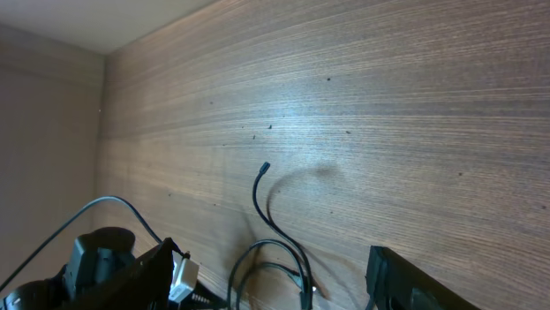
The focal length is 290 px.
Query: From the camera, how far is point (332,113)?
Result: Close to 368 mm.
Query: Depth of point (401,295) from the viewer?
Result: I'd estimate 76 mm.
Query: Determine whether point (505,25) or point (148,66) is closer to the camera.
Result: Point (505,25), by the look of it.
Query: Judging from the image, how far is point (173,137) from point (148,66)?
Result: The distance is about 233 mm.
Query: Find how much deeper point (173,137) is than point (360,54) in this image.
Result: By about 276 mm.
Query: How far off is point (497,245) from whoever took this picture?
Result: About 252 mm.
